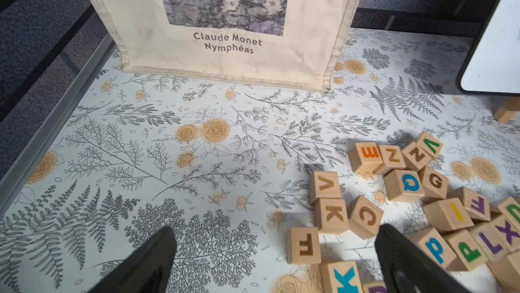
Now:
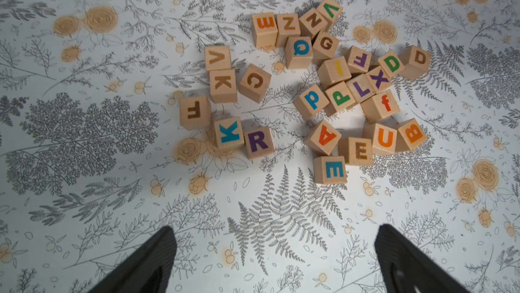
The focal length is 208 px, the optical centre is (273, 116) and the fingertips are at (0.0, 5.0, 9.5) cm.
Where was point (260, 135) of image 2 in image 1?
out of view
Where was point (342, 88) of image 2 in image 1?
[468, 239]
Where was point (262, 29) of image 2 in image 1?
[367, 158]
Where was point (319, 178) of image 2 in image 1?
out of view
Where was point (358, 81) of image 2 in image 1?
[483, 231]
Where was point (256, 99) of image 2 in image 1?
[365, 236]
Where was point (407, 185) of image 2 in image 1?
out of view
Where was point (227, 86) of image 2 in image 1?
[339, 219]
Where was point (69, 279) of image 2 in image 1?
out of view
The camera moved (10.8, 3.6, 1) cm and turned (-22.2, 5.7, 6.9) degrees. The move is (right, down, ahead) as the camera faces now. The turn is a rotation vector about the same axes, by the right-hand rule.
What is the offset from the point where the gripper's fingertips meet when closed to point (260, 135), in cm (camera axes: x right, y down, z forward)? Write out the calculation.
Match in image 1: out of view, so can't triangulate
Depth by eye ≈ 23.6 cm
Right of the camera = (x − centre x) × depth / focal length = (260 − 273) × 23.6 / 208 = -1.5 cm
Down from the camera = (y − centre y) × depth / focal length = (135 − 116) × 23.6 / 208 = 2.2 cm
Offset = (right, down, depth) − fingertips = (-1.5, 2.2, 23.6) − (0.0, 5.0, 9.5) = (-1.5, -2.8, 14.1) cm
Between the fingers? no
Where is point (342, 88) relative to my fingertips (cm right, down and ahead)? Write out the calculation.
Match in image 1: (468, 239)
Lens distortion: small
With the camera's turn undone = (468, 239) rotated by (22.2, -5.7, -6.9) degrees = (421, 124)
Shift in x = 421 − 342 = 79 px
Pixels from centre = 421 − 273 = 148 px
Depth = (focal length × move right − pixels from centre × move ahead) / shift = (208 × 10.8 − 148 × 1) / 79 = (2246.4 − 148) / 79 = 2098.4 / 79 = 26.6 cm
Right of the camera ≈ 8.9 cm
Down from the camera ≈ -3.3 cm
Offset = (right, down, depth) − fingertips = (8.9, -3.3, 26.6) − (0.0, 5.0, 9.5) = (8.9, -8.3, 17.1) cm
Between the fingers? no
